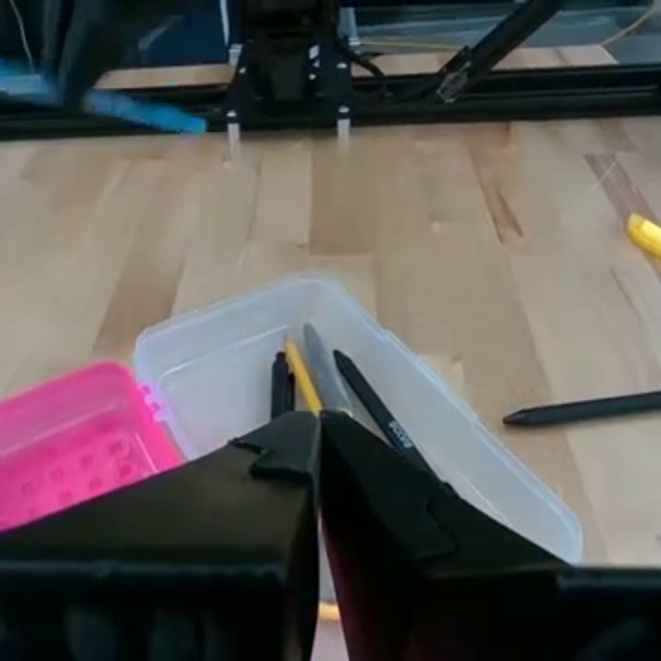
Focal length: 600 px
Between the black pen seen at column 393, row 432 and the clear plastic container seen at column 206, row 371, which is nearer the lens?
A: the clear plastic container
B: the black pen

B

